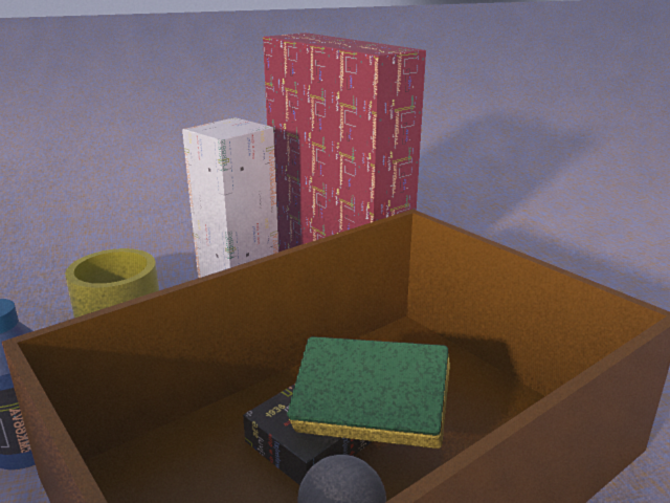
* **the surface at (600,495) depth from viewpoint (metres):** 0.442
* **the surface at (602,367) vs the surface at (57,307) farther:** surface at (57,307)
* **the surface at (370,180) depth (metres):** 0.607
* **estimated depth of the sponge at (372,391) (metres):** 0.437
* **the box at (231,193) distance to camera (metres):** 0.626
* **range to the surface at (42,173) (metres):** 1.100
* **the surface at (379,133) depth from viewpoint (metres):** 0.584
